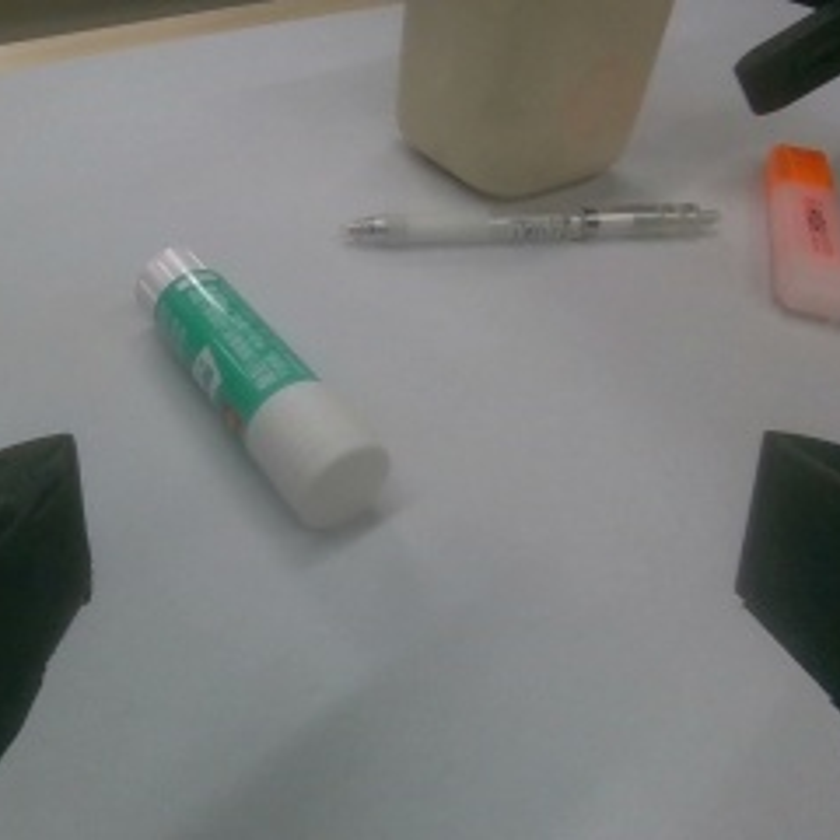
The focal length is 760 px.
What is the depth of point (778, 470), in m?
0.087
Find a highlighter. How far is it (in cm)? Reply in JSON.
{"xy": [817, 281], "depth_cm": 25.8}
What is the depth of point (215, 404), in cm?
19.6
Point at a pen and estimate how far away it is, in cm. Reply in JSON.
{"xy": [631, 218], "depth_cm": 28.8}
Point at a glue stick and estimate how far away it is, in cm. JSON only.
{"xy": [316, 449], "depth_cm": 17.3}
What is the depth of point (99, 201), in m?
0.291
